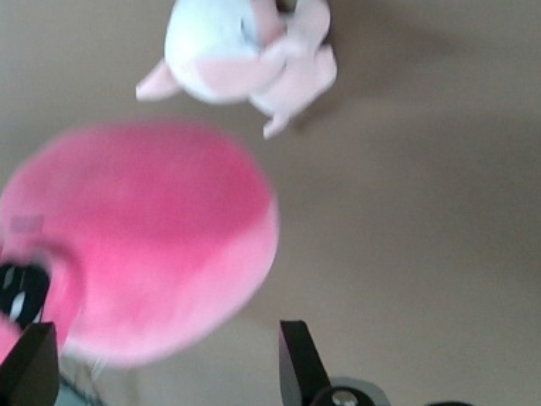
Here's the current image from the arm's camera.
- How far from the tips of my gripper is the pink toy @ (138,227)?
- roughly 16.0 cm
